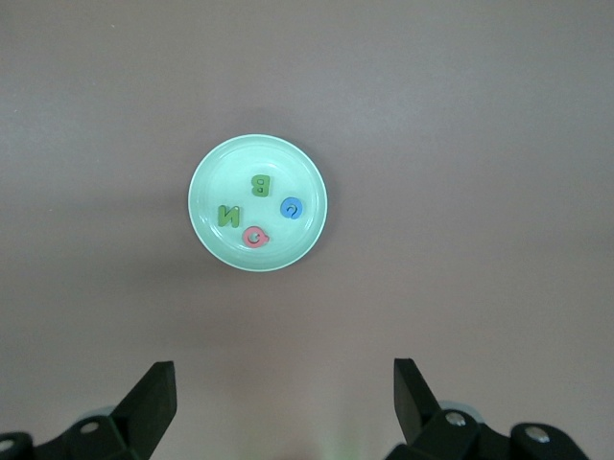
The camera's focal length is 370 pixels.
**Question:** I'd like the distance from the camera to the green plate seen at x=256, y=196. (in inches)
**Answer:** 21.6

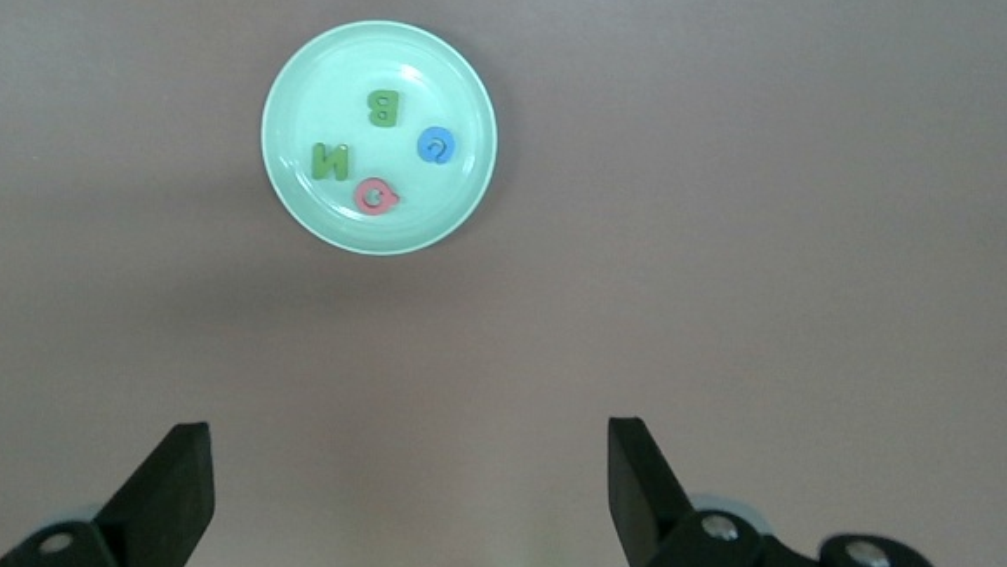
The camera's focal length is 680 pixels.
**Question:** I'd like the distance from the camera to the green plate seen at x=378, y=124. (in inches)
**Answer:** 23.1

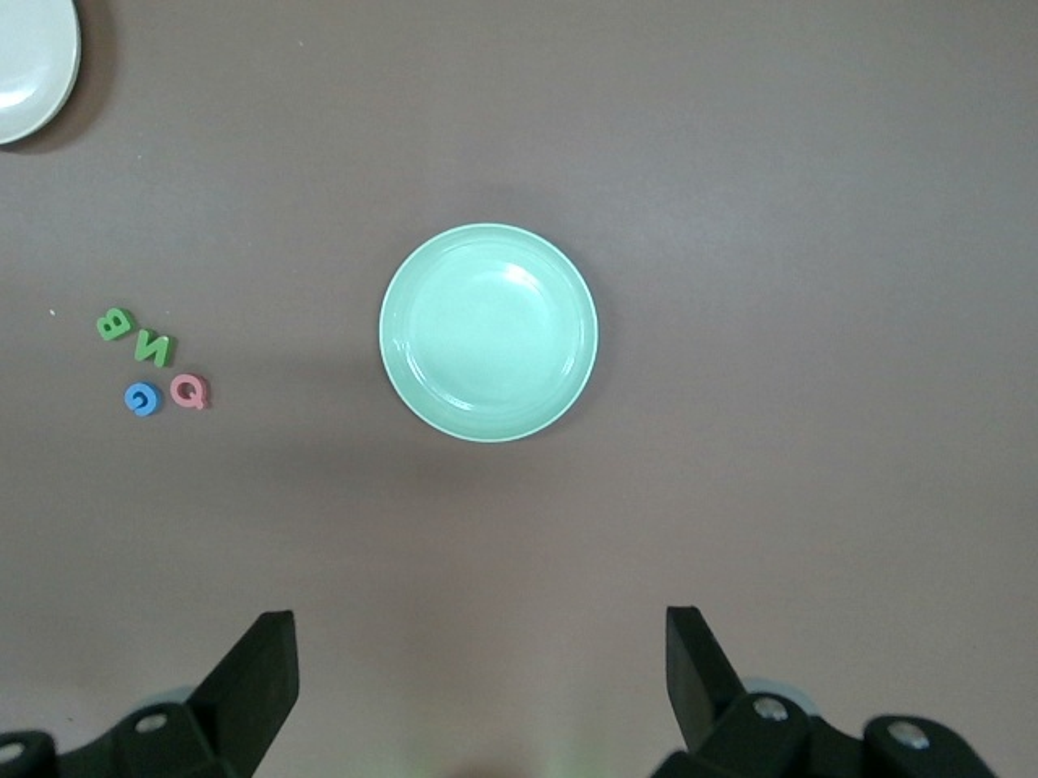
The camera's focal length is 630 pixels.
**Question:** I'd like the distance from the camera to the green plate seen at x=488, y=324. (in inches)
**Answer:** 23.2

